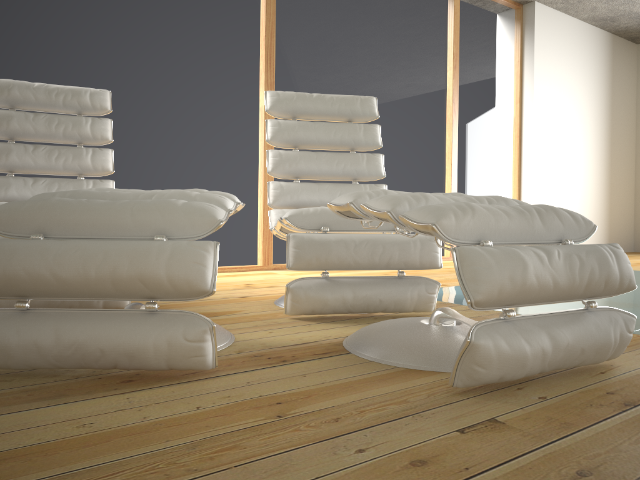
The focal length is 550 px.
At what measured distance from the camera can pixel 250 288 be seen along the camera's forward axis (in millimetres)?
2756

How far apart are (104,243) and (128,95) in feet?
7.20

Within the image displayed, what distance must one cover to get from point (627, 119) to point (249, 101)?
4.92 m

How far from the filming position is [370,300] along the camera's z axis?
1939 mm

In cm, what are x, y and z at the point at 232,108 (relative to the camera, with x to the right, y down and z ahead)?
(-56, -74, 356)

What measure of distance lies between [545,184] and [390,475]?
5.17 meters

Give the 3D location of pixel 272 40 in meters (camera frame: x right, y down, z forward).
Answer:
(-0.32, -1.22, 3.70)

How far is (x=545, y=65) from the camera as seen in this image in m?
5.40

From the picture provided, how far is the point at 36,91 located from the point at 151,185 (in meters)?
0.87

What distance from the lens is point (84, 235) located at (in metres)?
1.29

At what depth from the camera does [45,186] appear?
240cm

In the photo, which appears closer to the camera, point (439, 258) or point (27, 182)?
point (439, 258)

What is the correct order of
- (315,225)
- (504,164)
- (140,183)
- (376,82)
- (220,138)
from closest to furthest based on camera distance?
(315,225), (140,183), (220,138), (376,82), (504,164)

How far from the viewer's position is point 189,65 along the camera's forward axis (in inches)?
133

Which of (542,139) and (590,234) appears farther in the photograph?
(542,139)

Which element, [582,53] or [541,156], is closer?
[541,156]

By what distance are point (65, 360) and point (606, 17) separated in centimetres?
619

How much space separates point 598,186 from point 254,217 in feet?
13.9

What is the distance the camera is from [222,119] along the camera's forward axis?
139 inches

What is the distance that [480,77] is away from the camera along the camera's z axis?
16.5 ft

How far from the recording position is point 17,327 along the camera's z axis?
46.4 inches

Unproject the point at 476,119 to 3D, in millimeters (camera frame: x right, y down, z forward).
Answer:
(1419, -940, 5020)

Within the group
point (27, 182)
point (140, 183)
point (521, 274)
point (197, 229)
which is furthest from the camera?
point (140, 183)
